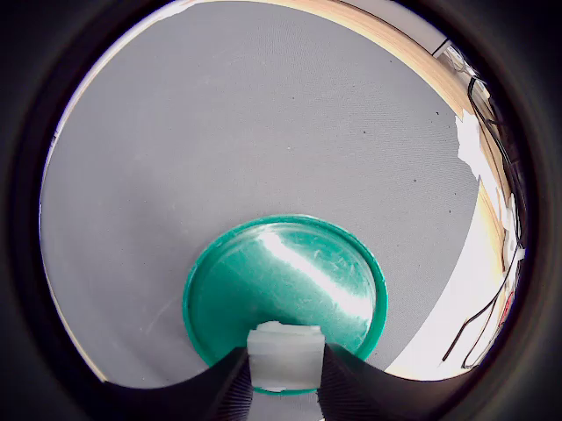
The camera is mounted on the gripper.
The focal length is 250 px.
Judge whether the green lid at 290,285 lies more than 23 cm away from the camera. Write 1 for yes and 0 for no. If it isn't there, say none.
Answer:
0
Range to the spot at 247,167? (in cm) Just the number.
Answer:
10.0
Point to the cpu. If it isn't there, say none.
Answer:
none
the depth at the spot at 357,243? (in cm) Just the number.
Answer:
9.3
